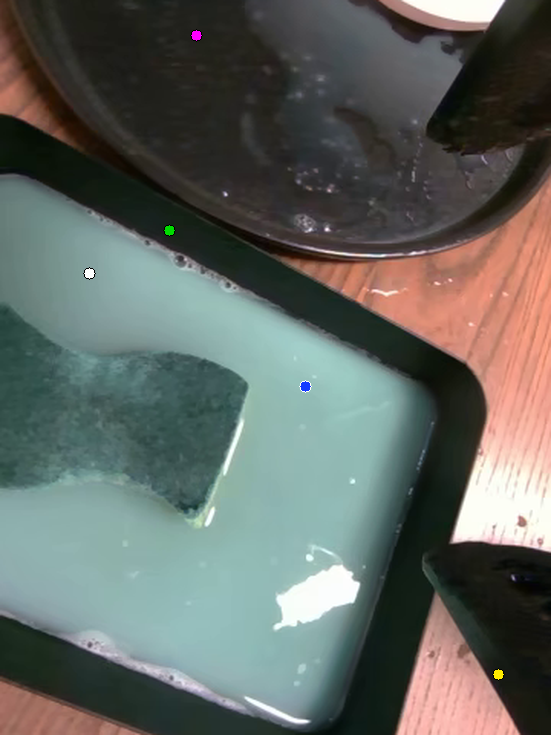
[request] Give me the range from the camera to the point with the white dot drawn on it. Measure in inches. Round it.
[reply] 9 inches, roughly.
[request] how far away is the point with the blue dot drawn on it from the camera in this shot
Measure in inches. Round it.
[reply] Maybe 10 inches.
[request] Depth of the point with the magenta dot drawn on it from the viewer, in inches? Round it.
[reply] Around 11 inches.
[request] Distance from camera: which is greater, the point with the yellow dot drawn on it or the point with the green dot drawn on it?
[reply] I'd go with the point with the green dot drawn on it.
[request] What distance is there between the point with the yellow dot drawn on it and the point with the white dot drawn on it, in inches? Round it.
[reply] Roughly 9 inches.
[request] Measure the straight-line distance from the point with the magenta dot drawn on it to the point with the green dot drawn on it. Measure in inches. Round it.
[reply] 5 inches
